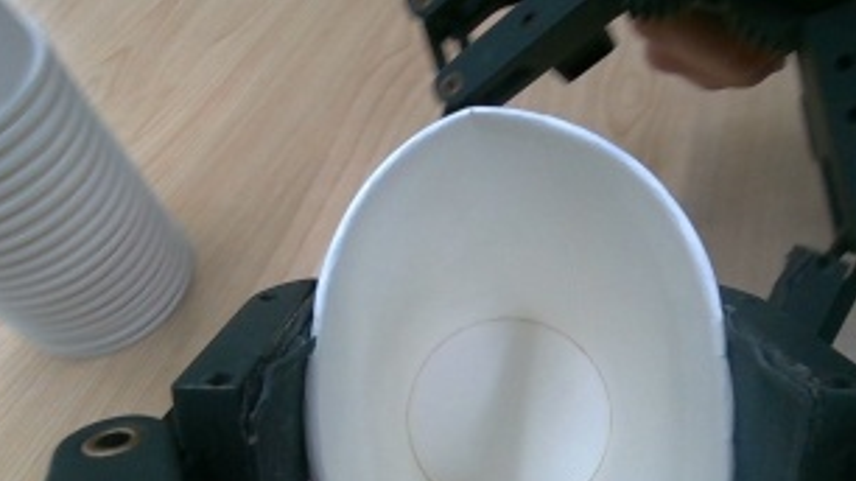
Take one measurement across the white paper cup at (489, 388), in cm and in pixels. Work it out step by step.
Physical span ~ 6.5 cm
Edge pixels: (309, 388), (731, 388)
Span in the image = 731 - 309 = 422 px
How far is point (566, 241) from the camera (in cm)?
11.7
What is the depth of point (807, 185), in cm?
25.7
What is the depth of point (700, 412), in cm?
9.8
